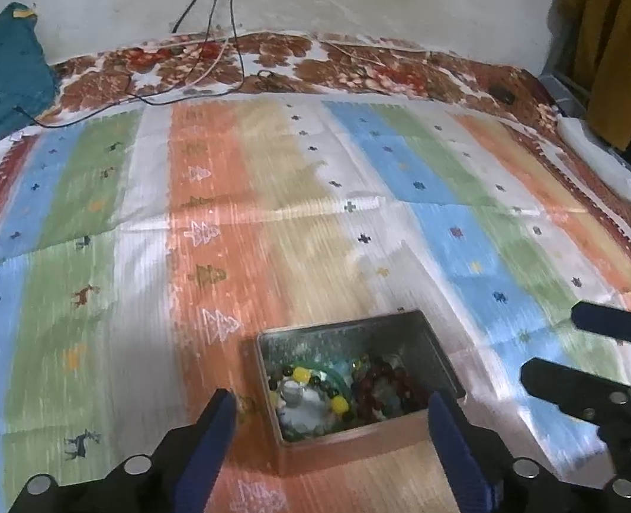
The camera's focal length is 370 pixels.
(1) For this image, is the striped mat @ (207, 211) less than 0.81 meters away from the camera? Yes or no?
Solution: yes
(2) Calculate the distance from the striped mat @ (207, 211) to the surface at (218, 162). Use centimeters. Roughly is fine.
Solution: ~12 centimeters
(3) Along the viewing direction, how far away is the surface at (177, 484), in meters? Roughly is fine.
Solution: ~0.07 meters
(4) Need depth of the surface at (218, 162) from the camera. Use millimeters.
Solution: ~524 millimeters
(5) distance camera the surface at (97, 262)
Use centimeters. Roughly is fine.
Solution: ~36 centimeters
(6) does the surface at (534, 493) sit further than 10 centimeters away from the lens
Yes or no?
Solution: no
